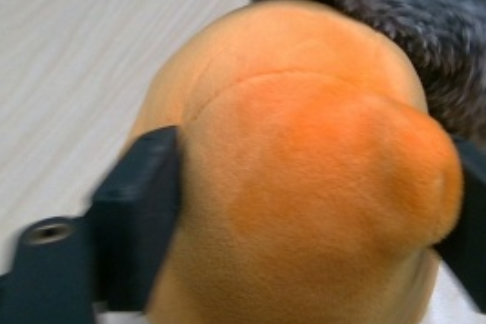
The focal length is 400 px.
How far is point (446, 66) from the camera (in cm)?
11.6
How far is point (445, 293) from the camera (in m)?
0.170
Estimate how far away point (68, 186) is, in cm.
21.8
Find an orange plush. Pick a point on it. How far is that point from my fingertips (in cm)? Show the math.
Where the fingertips would meet: pixel (294, 153), depth ≈ 11.4 cm
Orange plush: pixel (323, 172), depth ≈ 7.6 cm
Ahead = object depth - fingertip depth = 7.6 - 11.4 = -3.8 cm
Right of the fingertips ≈ 0.2 cm
Down from the fingertips ≈ 0.1 cm
Straight-line distance = sqrt(ahead^2 + right^2 + down^2) = sqrt((-3.8)^2 + 0.2^2 + 0.1^2) = 3.8 cm
